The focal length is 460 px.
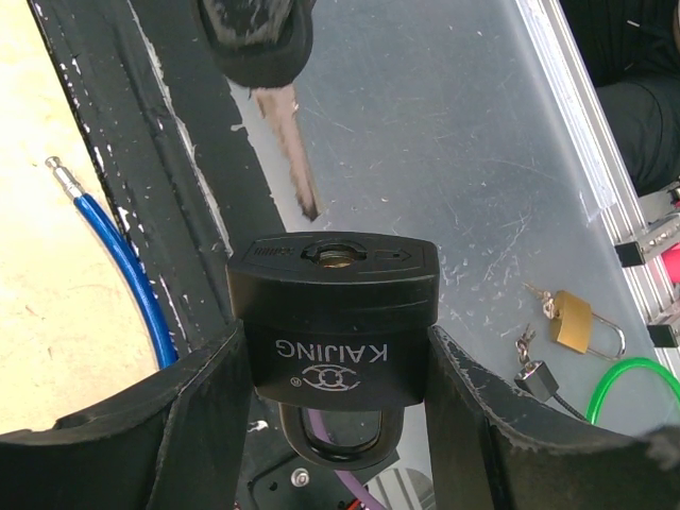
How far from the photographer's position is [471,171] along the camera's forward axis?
0.469 m

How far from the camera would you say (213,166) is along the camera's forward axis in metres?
0.357

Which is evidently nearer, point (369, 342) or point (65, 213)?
point (369, 342)

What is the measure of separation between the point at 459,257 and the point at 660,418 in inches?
13.21

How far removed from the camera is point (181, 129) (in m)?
0.354

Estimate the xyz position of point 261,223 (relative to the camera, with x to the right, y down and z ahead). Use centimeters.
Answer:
(-6.1, -2.5, 36.5)

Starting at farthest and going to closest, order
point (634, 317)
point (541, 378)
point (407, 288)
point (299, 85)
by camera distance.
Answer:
point (634, 317), point (541, 378), point (299, 85), point (407, 288)

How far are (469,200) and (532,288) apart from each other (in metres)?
0.118

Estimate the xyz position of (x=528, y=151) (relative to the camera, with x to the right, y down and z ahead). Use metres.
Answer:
(0.217, -0.119, 0.513)

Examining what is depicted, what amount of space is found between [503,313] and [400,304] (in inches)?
14.46

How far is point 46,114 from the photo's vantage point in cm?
32.4

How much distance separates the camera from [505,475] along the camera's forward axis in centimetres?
6.2

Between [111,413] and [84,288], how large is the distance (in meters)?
0.270

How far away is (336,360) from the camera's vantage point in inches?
4.95

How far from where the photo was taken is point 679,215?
0.575m

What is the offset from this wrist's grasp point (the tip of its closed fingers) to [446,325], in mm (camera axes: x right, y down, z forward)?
(99, 40, 270)

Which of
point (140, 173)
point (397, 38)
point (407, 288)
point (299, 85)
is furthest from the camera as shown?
point (397, 38)

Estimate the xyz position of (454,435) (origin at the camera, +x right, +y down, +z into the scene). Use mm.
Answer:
(24, 38, 94)

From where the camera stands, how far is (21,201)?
1.010ft

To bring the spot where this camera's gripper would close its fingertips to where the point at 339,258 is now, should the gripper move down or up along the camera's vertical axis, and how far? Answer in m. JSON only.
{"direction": "up", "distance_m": 0.025}

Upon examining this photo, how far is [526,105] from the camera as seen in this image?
1.732 feet

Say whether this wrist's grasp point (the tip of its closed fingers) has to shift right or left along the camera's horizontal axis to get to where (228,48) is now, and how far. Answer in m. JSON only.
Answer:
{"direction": "left", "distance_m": 0.023}

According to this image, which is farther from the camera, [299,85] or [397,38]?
[397,38]

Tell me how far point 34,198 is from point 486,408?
1.088 ft

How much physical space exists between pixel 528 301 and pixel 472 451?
1.395 ft

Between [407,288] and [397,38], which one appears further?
[397,38]

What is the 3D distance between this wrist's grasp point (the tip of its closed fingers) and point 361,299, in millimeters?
36
